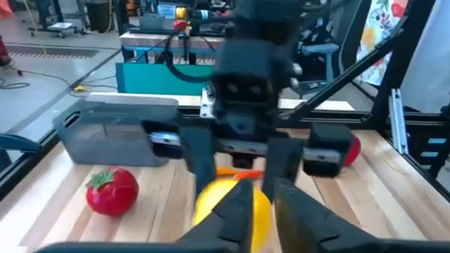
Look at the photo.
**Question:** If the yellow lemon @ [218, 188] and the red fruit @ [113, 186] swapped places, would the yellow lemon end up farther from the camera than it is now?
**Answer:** Yes.

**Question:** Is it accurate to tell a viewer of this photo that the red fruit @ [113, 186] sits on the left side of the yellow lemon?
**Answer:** Yes.

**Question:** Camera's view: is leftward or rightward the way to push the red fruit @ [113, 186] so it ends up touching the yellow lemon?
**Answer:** Rightward.

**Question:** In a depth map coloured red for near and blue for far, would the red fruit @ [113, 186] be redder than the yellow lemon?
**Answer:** No.

